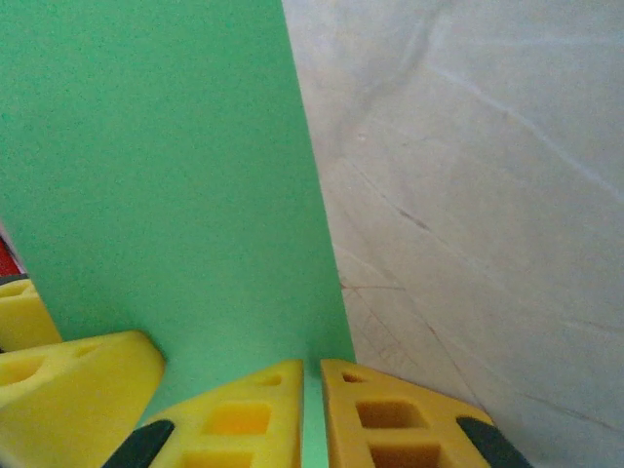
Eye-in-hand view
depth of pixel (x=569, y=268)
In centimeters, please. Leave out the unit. 4.6
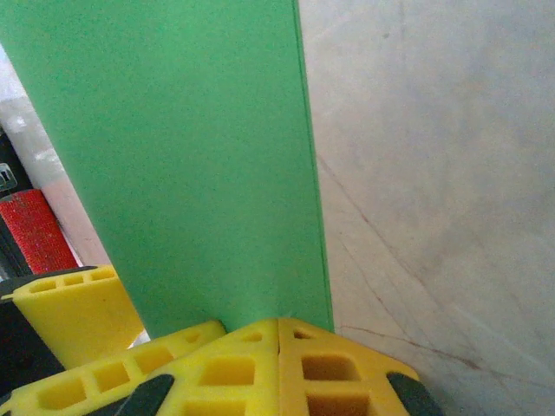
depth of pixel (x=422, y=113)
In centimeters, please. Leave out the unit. 4.4
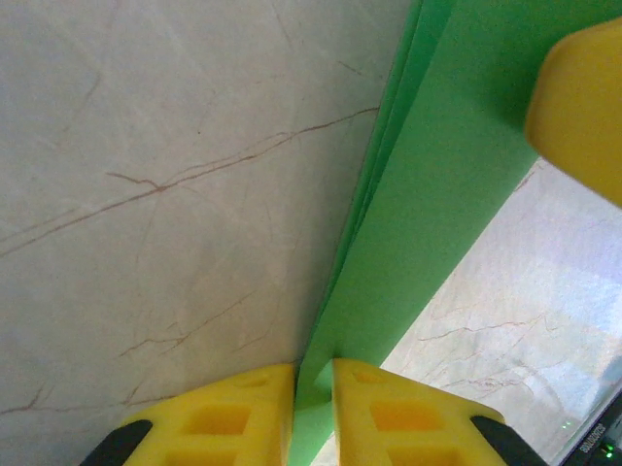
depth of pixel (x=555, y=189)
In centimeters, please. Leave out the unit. 15.3
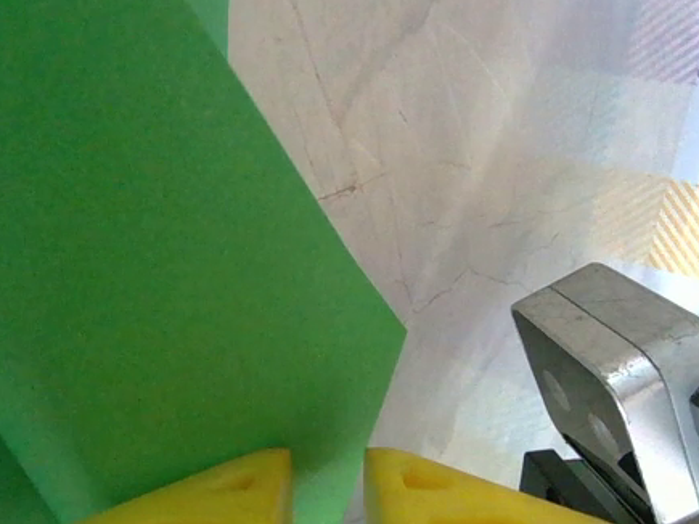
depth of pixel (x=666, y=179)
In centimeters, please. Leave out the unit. 51.3
